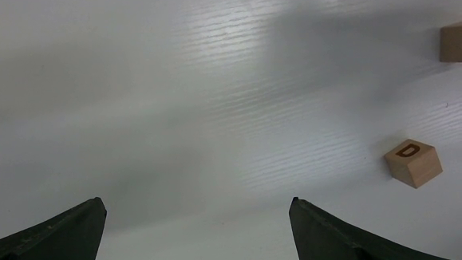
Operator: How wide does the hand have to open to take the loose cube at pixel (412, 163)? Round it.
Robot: Around 4 cm, I'd say.
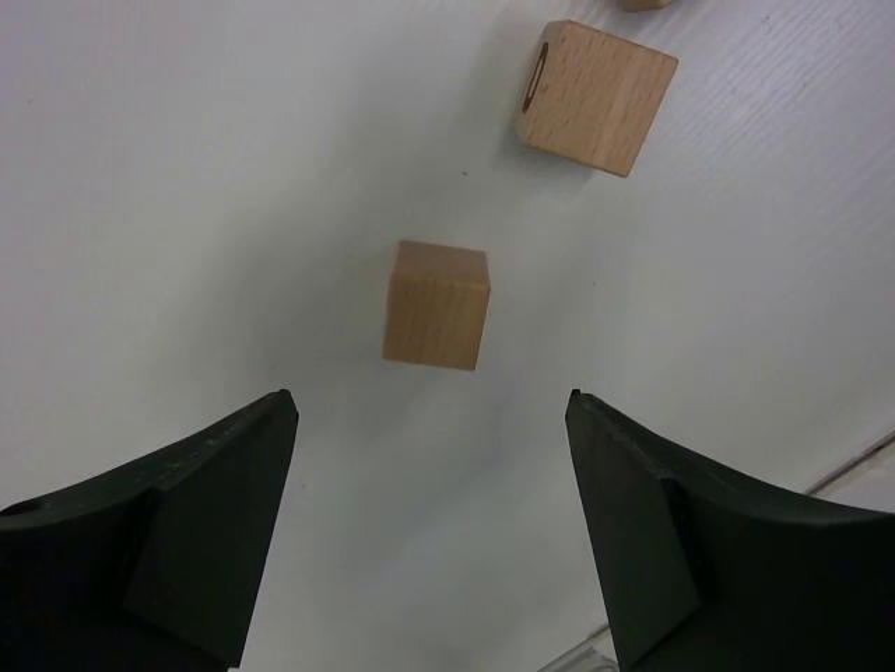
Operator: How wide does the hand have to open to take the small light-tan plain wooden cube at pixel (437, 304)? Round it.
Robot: Around 3 cm, I'd say.
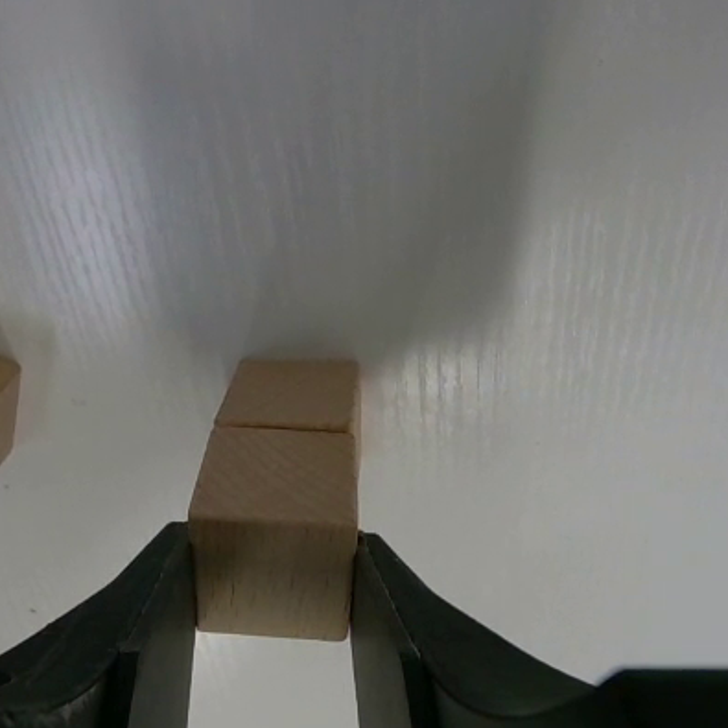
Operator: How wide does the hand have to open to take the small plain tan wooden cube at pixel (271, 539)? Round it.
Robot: Around 3 cm, I'd say.
